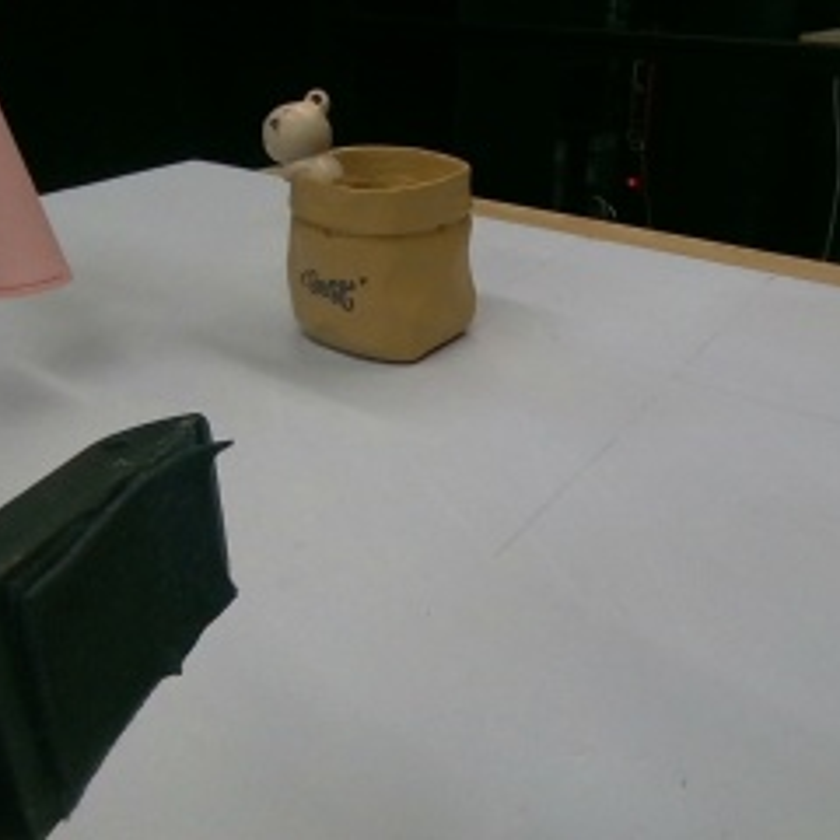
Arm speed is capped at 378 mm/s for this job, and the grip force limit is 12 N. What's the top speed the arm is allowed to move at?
378 mm/s
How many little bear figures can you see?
There is one little bear figure.
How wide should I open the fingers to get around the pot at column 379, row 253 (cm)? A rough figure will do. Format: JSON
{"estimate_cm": 8}
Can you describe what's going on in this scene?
A tan, sack-shaped pot with a small pale bear figure on its rim stands on a white-covered table. A dark object juts in from the lower left, and part of something pink shows at the left edge. The background behind the table is very dark.
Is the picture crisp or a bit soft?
A bit soft and grainy
